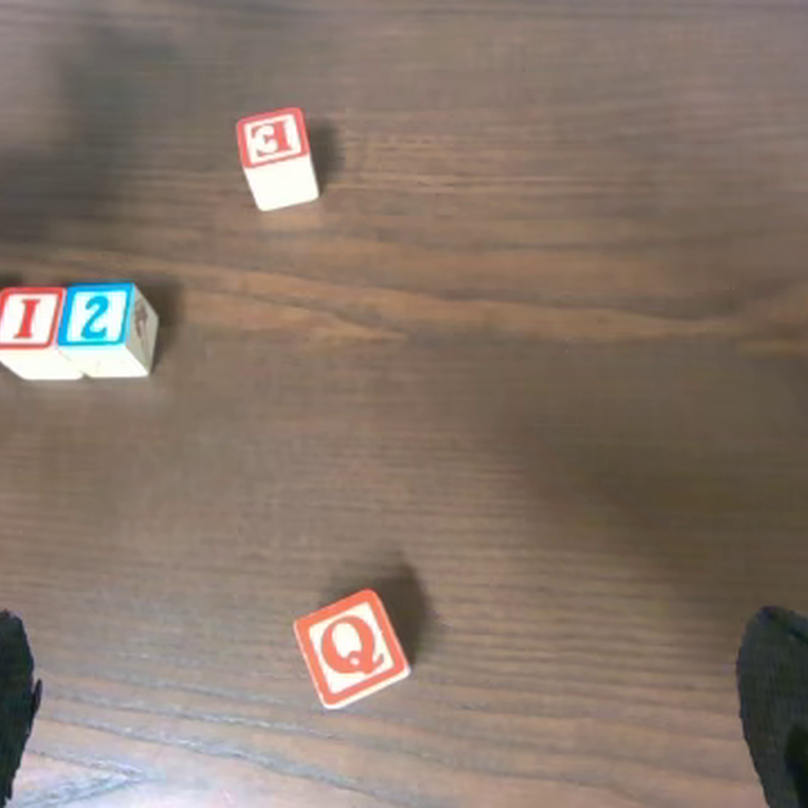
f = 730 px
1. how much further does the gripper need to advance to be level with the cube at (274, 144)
0.271 m
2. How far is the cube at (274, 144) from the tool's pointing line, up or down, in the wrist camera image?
0.040 m up
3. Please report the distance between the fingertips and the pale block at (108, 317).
0.241 m
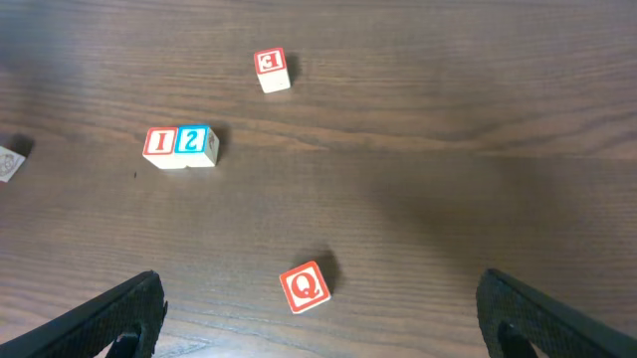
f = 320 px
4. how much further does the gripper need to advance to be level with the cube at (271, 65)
0.270 m
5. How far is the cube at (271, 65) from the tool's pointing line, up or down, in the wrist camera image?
0.040 m up
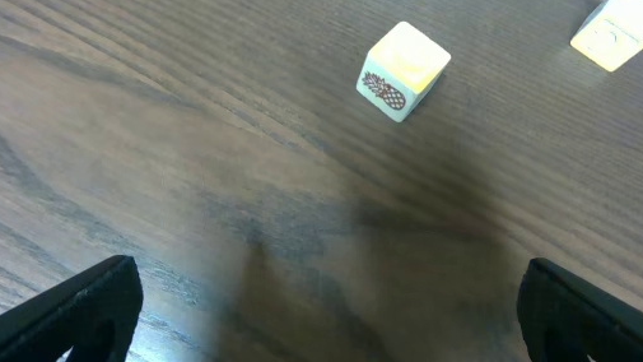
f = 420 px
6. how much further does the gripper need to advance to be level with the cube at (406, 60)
0.109 m
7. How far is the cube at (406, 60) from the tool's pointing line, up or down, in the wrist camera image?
0.020 m up
